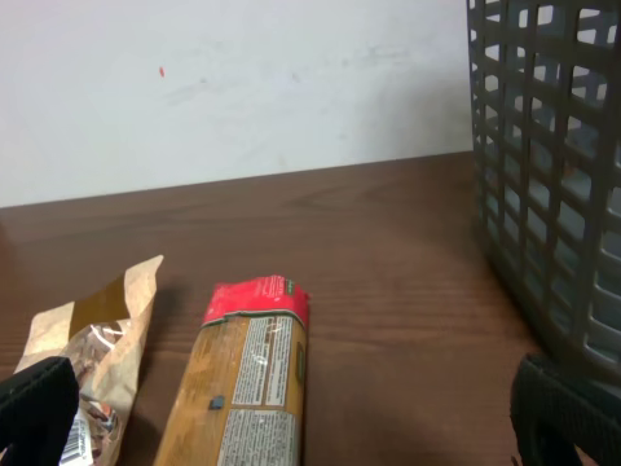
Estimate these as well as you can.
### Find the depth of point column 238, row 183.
About 0.627 metres.

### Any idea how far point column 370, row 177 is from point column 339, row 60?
About 0.160 metres.

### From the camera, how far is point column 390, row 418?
About 0.274 metres.

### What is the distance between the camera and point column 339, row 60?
About 0.554 metres.

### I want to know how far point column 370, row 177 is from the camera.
About 0.583 metres.

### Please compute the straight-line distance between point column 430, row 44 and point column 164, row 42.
About 0.343 metres.

